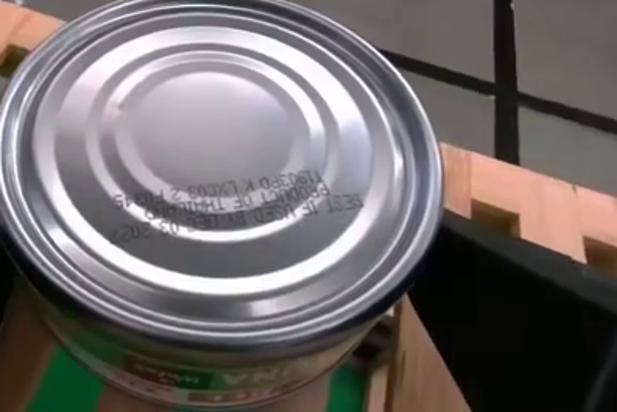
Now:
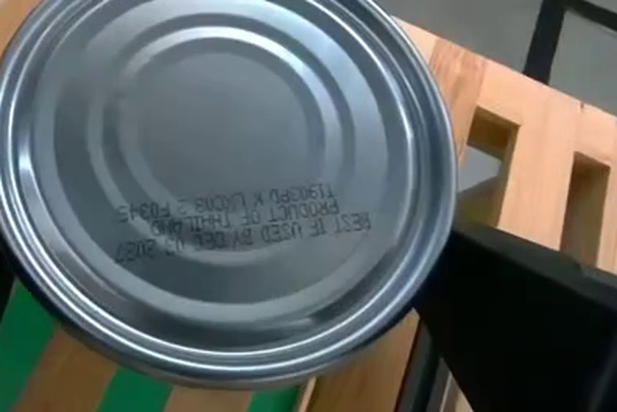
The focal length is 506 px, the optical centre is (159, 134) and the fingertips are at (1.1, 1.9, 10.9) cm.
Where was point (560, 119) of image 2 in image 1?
[556, 204]
